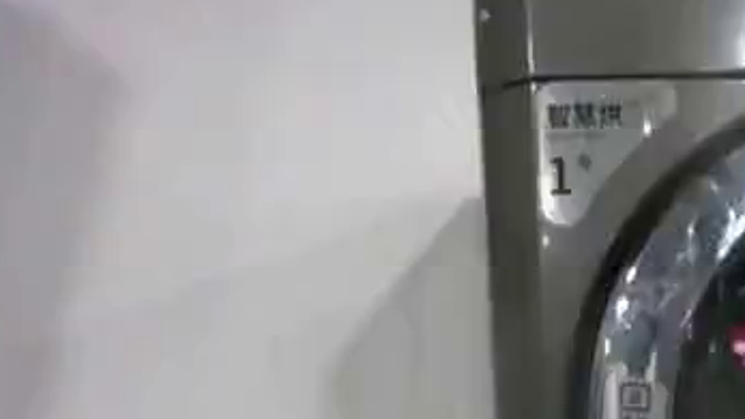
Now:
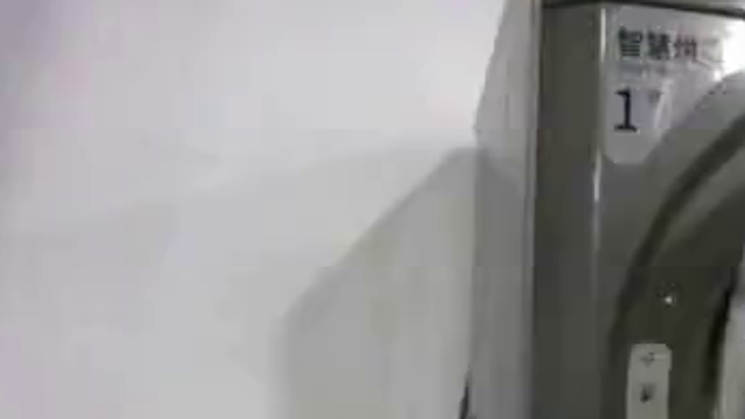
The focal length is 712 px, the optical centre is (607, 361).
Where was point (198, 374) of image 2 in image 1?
out of view
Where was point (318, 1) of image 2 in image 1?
[329, 82]
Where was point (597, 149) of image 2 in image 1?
[539, 213]
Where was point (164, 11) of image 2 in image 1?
[197, 112]
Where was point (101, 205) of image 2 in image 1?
[158, 289]
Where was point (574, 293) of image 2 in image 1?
[529, 345]
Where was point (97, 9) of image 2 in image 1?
[142, 118]
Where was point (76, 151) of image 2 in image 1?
[133, 245]
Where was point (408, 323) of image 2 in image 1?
[436, 367]
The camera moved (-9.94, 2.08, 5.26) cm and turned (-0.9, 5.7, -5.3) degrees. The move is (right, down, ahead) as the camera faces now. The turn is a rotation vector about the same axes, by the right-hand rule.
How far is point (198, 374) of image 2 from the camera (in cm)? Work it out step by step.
Same point in image 1: out of view, so can't triangulate
Estimated depth: about 109.7 cm
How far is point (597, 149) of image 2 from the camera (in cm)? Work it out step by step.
Same point in image 1: (539, 213)
Lens distortion: small
Without the rotation = (539, 213) rotated by (0.9, -5.7, 5.3) degrees = (481, 190)
Shift in x = 481 - 597 = -116 px
Pixels from centre = 481 - 607 = -126 px
Depth = (focal length * move right - pixels from centre * move ahead) / shift = (712 * (-9.94) - (-126) * 5.26) / (-116) = (-7077.28 - (-662.76)) / (-116) = -6414.52 / (-116) = 55.3 cm
